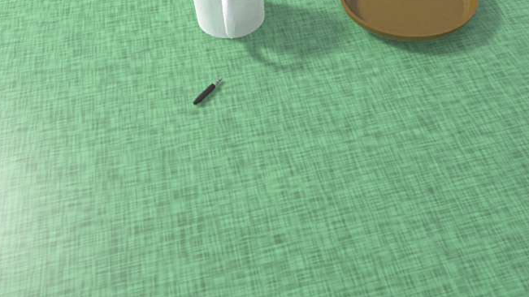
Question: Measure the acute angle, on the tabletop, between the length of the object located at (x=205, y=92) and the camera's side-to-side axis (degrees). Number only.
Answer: 54

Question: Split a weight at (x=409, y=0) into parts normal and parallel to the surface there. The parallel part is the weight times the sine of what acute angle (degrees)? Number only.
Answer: 0

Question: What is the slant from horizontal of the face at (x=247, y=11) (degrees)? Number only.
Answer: 90

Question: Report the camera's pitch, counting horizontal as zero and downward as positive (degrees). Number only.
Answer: 52

